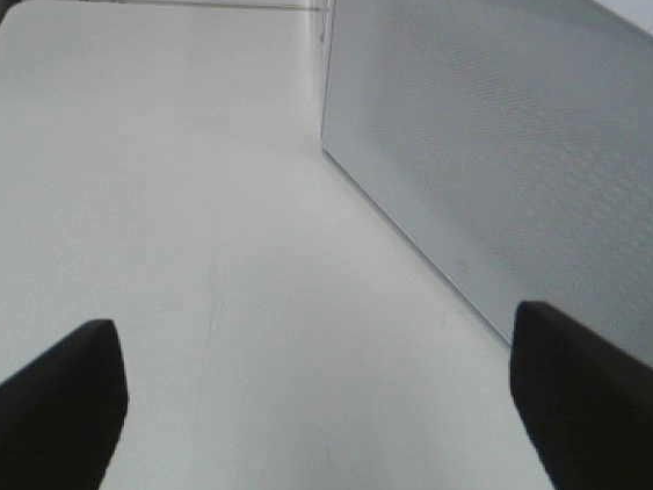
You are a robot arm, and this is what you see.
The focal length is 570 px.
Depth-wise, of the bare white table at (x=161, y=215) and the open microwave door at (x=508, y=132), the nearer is the open microwave door.
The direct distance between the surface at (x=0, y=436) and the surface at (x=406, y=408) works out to thirty-five centimetres.
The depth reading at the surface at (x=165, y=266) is forty-six centimetres.
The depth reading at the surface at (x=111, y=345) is eleven centimetres.
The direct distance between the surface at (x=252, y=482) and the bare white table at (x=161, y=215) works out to twenty-three centimetres.
